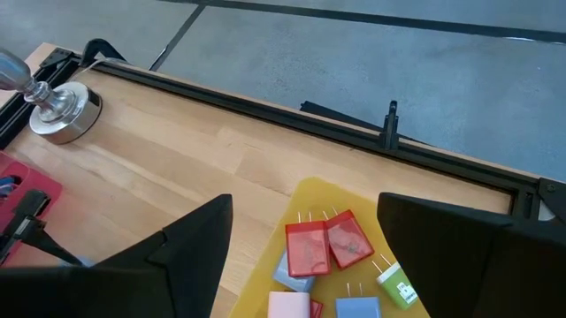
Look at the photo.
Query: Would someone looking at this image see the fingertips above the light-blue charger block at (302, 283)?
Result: yes
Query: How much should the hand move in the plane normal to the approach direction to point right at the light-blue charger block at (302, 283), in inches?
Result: 0.5 in to the right, 7.2 in down
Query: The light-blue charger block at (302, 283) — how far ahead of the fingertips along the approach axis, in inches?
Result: 5.9 in
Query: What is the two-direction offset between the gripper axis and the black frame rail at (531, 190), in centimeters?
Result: 26.7 cm to the right, 8.9 cm down
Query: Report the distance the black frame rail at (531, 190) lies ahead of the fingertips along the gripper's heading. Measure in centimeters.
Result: 18.8 cm
